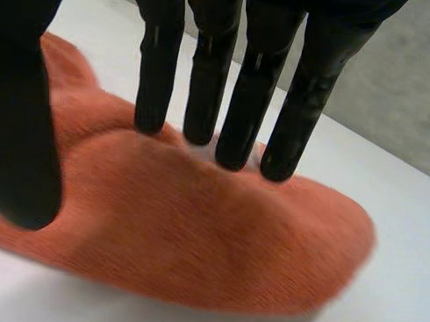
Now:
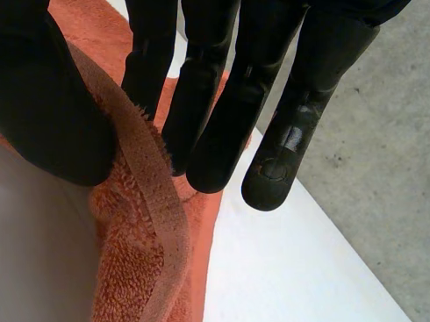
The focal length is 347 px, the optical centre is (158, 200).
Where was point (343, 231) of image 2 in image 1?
out of view
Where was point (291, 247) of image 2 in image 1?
[411, 231]
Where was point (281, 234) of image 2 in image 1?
[393, 220]
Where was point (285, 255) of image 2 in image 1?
[406, 241]
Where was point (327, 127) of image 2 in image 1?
[410, 91]
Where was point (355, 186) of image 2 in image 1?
out of view
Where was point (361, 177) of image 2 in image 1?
out of view
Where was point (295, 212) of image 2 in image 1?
[402, 192]
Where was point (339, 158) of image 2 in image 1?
out of view
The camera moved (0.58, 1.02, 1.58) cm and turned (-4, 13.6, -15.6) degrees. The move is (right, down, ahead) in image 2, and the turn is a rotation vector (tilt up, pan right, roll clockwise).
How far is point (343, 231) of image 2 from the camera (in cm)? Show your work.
Same point in image 1: out of view, so can't triangulate
Estimated depth ≈ 62.5 cm
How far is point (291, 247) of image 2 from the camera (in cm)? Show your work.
Same point in image 1: (411, 231)
Lens distortion: small
Without the rotation = (411, 231) rotated by (4, -13.6, 15.6) degrees = (289, 252)
Parallax in y = 252 - 247 = 5 px, too small to triangulate
Estimated depth ≈ 46.8 cm
